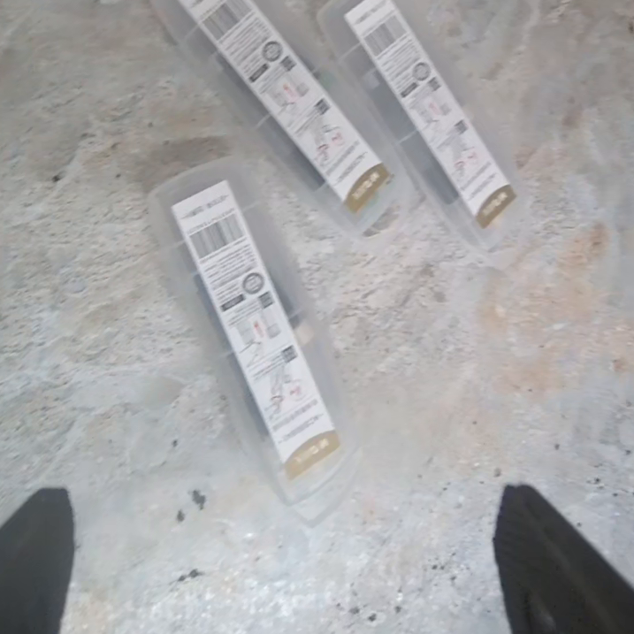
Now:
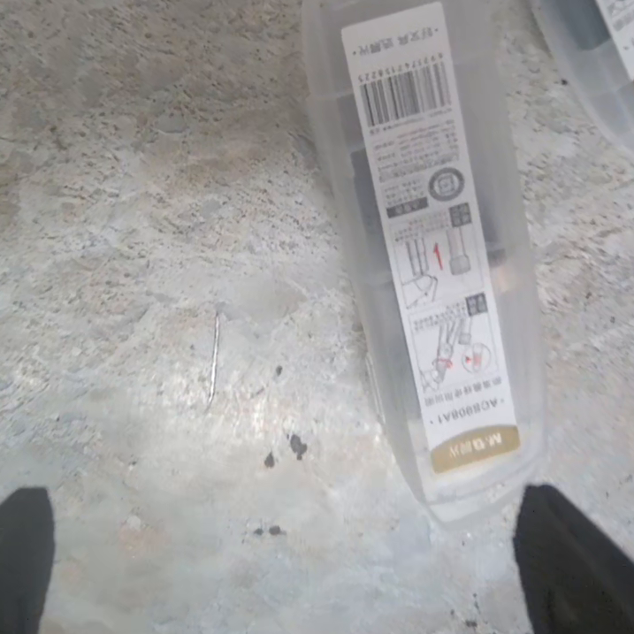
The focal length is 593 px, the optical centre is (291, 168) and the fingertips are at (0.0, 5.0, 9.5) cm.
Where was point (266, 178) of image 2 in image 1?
[143, 308]
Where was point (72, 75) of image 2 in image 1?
[3, 270]
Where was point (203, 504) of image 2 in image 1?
[136, 566]
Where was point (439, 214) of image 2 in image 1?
[252, 302]
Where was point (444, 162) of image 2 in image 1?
[249, 270]
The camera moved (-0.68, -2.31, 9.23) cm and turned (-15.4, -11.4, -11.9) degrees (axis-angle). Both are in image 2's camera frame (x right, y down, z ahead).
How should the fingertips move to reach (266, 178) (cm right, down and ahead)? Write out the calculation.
Match in image 1: (143, 308)
Lens distortion: small, but non-square pixels can throw off triangulation
Estimated depth ≈ 15.2 cm
Right of the camera = (x - centre x) * depth / focal length = (266 - 291) * 15.2 / 593 = -0.6 cm
Down from the camera = (y - centre y) * depth / focal length = (178 - 168) * 15.2 / 593 = 0.3 cm
From the fingertips = (right, down, depth) - fingertips = (-0.6, 0.3, 15.2) - (0.0, 5.0, 9.5) = (-0.6, -4.7, 5.7) cm
Would closing now pinch that exact spot? no
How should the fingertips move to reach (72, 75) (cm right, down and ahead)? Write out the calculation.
Match in image 1: (3, 270)
Lens distortion: small
Corrected for the turn = (3, 270) rotated by (15.4, 11.4, 11.9) degrees = (139, 63)
Parallax in x = 139 - 72 = 67 px
Pixels from centre = 139 - 291 = -152 px
Depth = (focal length * move right - pixels from centre * move ahead) / parallax = (593 * (-0.68) - (-152) * 9.23) / 67 = (-403.24 - (-1402.96)) / 67 = 999.72 / 67 = 14.9 cm
Right of the camera = (x - centre x) * depth / focal length = (72 - 291) * 14.9 / 593 = -5.5 cm
Down from the camera = (y - centre y) * depth / focal length = (75 - 168) * 14.9 / 593 = -2.3 cm
From the fingertips = (right, down, depth) - fingertips = (-5.5, -2.3, 14.9) - (0.0, 5.0, 9.5) = (-5.5, -7.3, 5.4) cm
Would closing now pinch that exact spot? no
